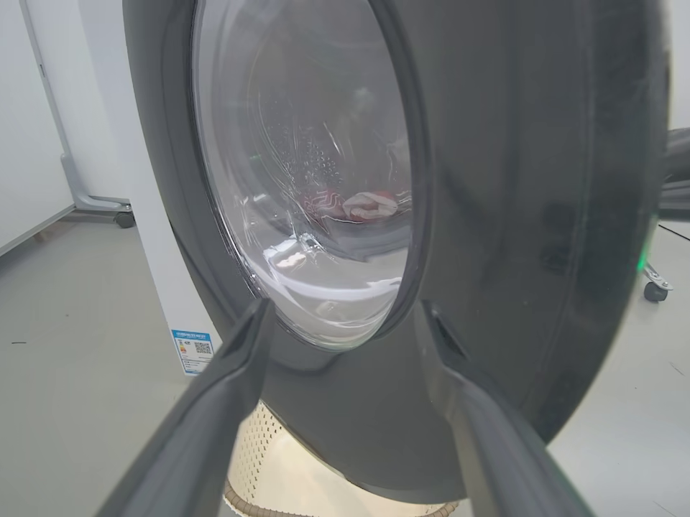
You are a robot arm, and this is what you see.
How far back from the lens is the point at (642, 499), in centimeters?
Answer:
around 48.7 centimeters
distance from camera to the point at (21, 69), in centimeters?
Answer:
around 90.3 centimeters
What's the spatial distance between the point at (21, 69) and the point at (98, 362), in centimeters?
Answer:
around 81.6 centimeters
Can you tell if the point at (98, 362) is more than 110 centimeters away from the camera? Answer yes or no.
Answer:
no
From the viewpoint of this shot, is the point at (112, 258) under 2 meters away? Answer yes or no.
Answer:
yes
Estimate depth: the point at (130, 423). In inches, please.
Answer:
around 22.6 inches
